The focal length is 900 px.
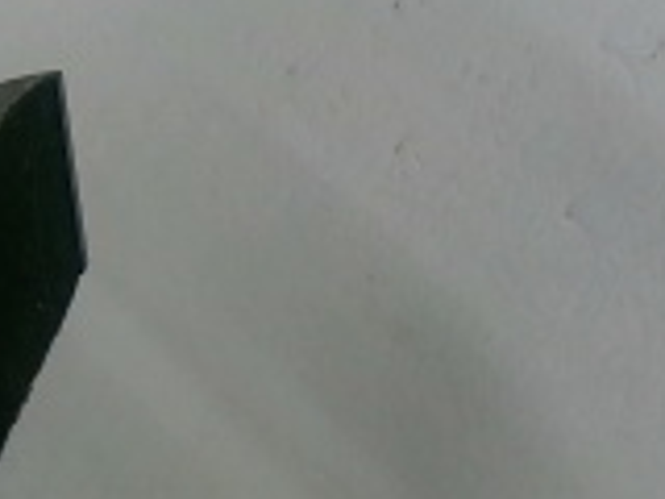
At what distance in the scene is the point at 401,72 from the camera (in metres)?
0.194

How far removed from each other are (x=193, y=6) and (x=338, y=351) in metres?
0.083

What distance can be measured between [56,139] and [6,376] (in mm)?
33

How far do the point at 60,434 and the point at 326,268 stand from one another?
62 millimetres

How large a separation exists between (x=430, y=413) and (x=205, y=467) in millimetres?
45

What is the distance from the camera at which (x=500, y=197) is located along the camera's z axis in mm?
188

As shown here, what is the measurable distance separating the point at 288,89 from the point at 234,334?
0.054 metres

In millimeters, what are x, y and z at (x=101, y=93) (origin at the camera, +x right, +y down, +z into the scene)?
(-50, -34, 195)

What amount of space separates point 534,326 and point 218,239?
2.63 inches

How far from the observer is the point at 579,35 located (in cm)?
19.5

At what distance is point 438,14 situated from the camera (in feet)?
0.645

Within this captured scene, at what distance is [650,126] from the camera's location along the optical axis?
0.191 meters

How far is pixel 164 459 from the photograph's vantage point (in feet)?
0.592

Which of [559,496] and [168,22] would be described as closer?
[559,496]

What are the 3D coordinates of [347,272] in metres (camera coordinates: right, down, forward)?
(0.003, 0.004, 0.186)

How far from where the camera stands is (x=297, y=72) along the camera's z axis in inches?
7.66

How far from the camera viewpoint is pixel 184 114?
7.62 inches

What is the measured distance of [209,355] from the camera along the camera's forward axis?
7.24 inches

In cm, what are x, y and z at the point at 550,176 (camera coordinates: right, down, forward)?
(4.6, -1.5, 18.9)
